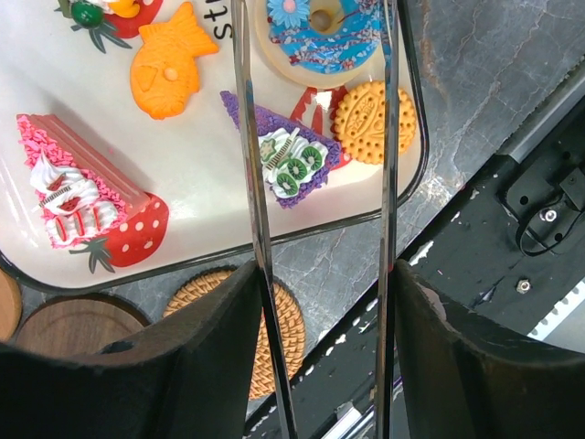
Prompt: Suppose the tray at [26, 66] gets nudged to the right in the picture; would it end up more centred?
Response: yes

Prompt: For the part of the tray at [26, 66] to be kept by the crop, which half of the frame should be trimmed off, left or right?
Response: right

